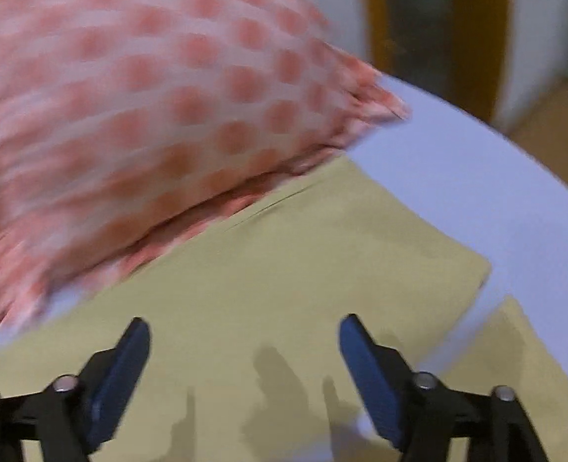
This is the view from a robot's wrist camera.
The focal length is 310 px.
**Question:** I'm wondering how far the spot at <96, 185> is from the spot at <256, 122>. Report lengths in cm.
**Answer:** About 12.4 cm, straight-line.

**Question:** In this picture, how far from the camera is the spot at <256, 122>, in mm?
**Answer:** I'd say 216 mm.

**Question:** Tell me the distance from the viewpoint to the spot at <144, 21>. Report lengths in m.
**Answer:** It's roughly 0.152 m from the lens.

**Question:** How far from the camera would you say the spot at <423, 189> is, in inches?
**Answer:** The camera is 10.0 in from the spot at <423, 189>.

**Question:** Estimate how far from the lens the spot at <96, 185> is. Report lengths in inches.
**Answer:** Looks like 7.2 in.

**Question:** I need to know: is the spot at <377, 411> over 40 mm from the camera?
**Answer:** Yes

